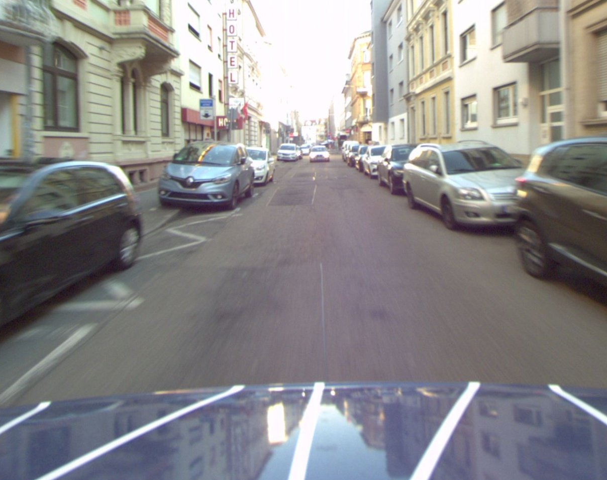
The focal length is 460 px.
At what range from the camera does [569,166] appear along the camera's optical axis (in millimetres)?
4401

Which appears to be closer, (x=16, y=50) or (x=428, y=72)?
(x=16, y=50)

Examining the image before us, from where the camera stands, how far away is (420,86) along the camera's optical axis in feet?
84.0

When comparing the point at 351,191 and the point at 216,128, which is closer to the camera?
the point at 351,191

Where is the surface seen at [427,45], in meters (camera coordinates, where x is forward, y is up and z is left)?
(23.44, 10.61, -6.83)

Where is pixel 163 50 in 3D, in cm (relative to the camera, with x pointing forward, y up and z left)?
(1354, 586, 436)

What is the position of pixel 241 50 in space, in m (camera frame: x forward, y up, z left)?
(33.00, 14.36, 4.70)

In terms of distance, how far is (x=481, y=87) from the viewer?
16.0 m

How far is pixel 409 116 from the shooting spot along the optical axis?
28854 millimetres

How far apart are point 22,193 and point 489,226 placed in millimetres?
6207

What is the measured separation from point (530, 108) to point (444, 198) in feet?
22.2

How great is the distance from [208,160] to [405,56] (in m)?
22.2

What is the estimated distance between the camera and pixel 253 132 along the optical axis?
38.8 meters

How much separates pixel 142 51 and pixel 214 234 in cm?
704

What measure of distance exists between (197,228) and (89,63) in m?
5.65

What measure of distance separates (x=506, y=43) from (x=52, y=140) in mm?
11796

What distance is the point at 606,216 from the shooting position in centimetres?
368

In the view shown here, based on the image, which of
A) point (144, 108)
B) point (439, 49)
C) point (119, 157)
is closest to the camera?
point (119, 157)

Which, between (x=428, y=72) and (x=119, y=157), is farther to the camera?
(x=428, y=72)

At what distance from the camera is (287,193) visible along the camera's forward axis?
1553 cm

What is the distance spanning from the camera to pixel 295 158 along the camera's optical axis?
42058 millimetres

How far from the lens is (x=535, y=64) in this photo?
39.6ft

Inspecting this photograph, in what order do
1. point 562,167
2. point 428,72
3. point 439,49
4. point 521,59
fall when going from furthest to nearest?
point 428,72
point 439,49
point 521,59
point 562,167
